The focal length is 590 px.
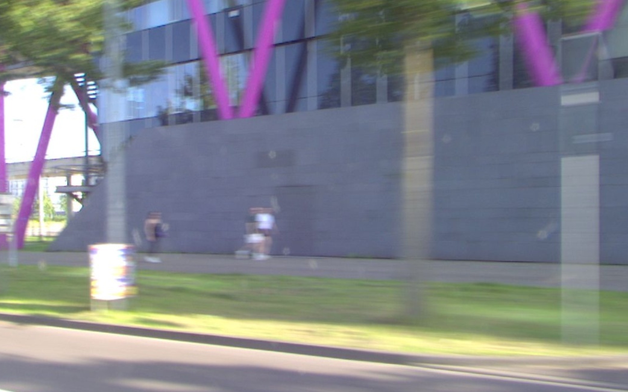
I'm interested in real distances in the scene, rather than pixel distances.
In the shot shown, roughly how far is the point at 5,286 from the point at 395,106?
12949 mm

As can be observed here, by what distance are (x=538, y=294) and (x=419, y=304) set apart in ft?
14.4

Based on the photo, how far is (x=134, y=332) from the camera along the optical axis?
825 centimetres

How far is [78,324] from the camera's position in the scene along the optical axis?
28.4ft

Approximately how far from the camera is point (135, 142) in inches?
938

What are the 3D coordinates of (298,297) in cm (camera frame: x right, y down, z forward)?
(-34, 195, 1173)

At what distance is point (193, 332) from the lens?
8.04m

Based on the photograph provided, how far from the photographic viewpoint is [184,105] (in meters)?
25.6

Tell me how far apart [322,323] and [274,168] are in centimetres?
1291

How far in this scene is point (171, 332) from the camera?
8.03m

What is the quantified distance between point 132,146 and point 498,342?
19.3 metres

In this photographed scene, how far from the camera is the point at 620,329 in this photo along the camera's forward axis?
8765mm

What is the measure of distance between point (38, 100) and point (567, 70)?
12.0 metres

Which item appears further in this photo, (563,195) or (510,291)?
(563,195)

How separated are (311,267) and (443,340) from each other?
10.0 meters

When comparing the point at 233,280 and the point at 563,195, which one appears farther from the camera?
the point at 563,195

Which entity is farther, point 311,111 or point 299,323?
point 311,111

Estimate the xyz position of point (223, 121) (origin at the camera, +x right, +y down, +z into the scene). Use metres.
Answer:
(-3.44, -2.70, 22.26)

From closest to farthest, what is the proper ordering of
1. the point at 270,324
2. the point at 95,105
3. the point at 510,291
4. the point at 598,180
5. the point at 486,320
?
the point at 270,324 < the point at 486,320 < the point at 510,291 < the point at 598,180 < the point at 95,105

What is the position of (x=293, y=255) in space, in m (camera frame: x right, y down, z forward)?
(-0.78, 2.03, 21.01)

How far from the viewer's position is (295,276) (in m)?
15.5

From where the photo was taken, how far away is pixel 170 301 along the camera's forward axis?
1112cm

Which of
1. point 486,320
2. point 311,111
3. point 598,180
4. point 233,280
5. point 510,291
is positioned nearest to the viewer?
point 486,320
